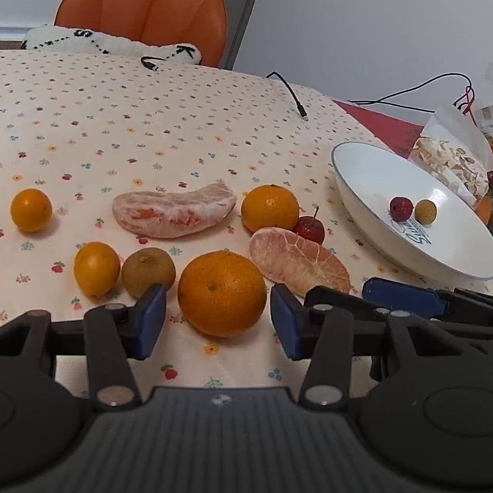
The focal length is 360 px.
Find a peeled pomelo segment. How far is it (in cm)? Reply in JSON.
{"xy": [153, 214], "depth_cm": 20.8}
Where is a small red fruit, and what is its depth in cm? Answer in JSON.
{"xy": [402, 208], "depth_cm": 31.4}
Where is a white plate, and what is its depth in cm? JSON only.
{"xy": [455, 249], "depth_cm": 31.4}
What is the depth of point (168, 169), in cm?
28.0
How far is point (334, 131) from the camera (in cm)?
50.4
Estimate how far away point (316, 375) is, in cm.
6.7
